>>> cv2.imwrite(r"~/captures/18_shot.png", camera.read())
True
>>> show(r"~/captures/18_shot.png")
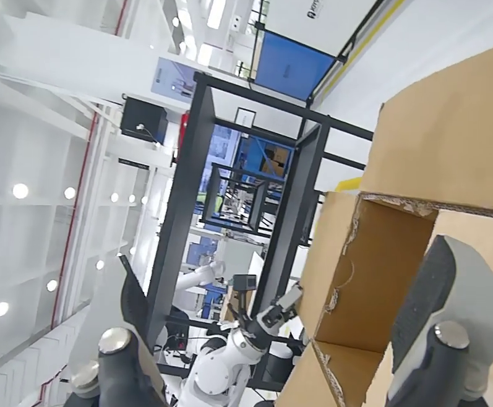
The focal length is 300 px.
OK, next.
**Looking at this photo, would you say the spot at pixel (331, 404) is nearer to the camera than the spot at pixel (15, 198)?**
yes

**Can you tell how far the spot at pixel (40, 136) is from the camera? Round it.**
4.2 meters.

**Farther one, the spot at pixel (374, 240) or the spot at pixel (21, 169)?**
It would be the spot at pixel (21, 169).

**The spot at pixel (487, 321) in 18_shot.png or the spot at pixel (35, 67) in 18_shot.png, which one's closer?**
The spot at pixel (487, 321) in 18_shot.png, by the look of it.

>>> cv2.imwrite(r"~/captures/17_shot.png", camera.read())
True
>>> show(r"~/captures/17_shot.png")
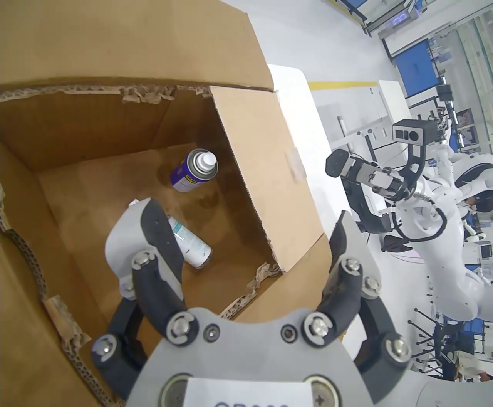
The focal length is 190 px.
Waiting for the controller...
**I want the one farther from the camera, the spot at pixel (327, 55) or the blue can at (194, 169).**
I'd go with the spot at pixel (327, 55).

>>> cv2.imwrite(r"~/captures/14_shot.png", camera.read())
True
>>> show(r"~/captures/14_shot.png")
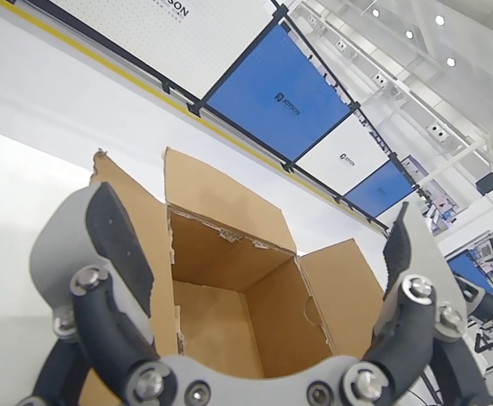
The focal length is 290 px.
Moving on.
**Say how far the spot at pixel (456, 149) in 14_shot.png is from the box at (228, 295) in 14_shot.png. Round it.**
That's roughly 6.7 meters.

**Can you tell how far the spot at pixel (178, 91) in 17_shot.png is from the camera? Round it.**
It's 0.2 meters away.

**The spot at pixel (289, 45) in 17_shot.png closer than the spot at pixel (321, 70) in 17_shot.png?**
yes

